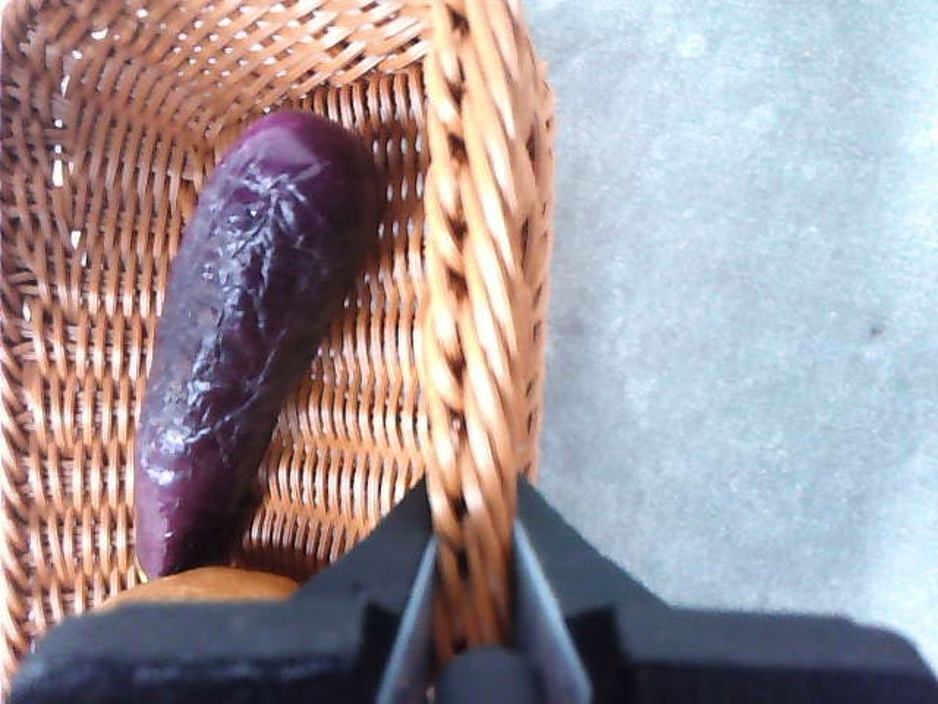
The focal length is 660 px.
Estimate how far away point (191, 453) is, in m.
0.19
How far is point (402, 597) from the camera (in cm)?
8.0
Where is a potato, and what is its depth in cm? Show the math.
Position in the image: (207, 587)
Edges: (130, 590), (292, 580)
Span in pixels = sqrt((292 - 130)^2 + (590 - 580)^2) = 162 px
Actual span: about 4.7 cm
Depth = focal length * actual span / span in pixels = 660 * 4.7 / 162 = 19.1 cm
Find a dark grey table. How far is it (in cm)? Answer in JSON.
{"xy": [733, 292], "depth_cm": 22.5}
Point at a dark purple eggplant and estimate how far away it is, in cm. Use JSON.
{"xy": [242, 321], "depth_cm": 18.3}
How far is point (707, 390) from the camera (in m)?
0.22
